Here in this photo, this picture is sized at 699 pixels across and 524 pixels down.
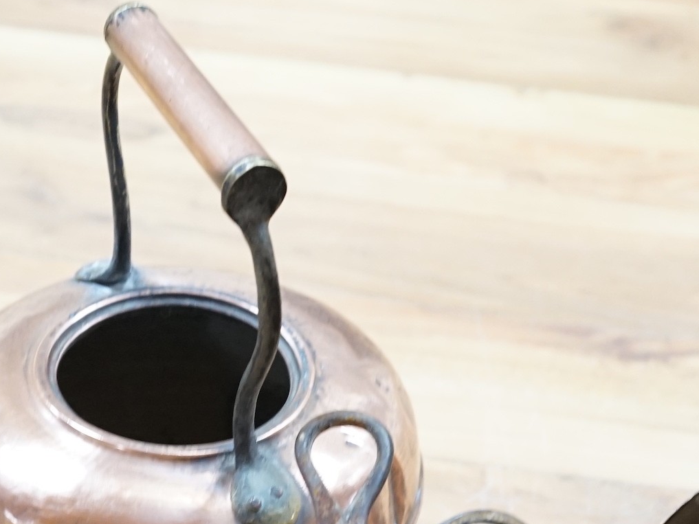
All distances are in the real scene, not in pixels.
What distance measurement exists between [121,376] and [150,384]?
2cm

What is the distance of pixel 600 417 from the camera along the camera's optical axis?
0.99m

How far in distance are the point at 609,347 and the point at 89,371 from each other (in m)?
0.51

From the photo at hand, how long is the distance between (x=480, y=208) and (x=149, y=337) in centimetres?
57

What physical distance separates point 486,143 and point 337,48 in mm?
197

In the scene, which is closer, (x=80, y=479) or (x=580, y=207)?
(x=80, y=479)

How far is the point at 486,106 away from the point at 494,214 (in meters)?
0.16

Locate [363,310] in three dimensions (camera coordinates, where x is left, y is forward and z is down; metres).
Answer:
(-0.01, 1.06, 0.04)

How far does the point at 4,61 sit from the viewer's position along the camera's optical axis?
1.29m

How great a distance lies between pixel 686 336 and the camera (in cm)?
106

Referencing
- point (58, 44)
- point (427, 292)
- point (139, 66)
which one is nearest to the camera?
point (139, 66)

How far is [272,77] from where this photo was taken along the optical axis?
4.27ft

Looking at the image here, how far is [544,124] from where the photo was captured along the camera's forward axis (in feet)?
4.19

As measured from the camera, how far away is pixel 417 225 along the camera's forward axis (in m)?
1.15

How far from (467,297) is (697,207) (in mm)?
239

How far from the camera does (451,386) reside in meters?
1.00

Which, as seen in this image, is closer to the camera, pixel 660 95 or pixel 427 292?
pixel 427 292

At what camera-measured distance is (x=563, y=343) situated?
1.05 meters

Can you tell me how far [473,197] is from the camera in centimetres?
119

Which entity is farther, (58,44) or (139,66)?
(58,44)

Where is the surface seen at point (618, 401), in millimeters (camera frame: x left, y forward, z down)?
(-188, 1004, 98)

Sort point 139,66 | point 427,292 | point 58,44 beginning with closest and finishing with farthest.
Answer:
1. point 139,66
2. point 427,292
3. point 58,44

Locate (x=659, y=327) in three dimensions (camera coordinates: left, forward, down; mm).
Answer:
(-232, 1072, 49)
